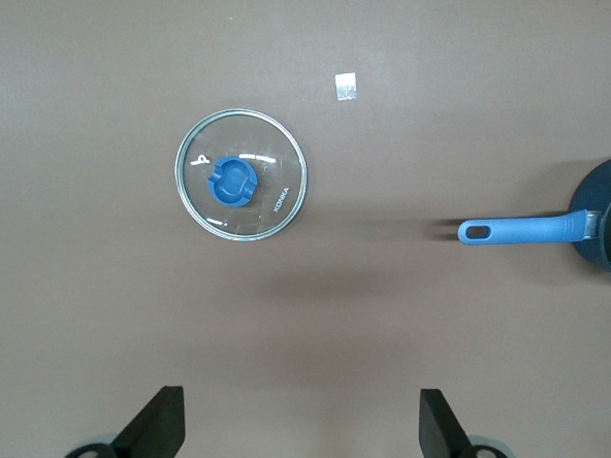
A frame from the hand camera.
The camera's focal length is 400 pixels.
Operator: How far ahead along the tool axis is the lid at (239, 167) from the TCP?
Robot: About 13.0 in.
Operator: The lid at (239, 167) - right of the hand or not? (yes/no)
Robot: No.
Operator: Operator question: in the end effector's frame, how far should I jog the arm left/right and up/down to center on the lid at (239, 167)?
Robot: Left: 3.9 in; up: 5.0 in.
